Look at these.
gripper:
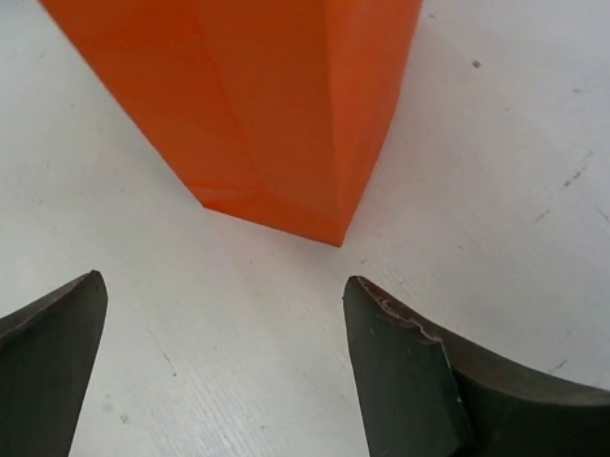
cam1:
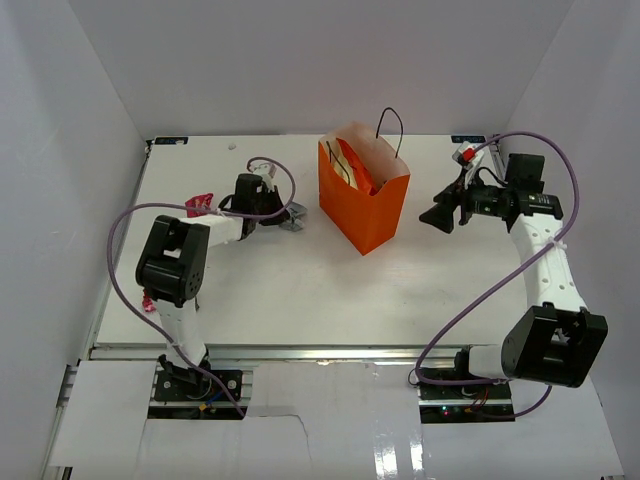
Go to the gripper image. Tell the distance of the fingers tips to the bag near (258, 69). 8.0 centimeters.
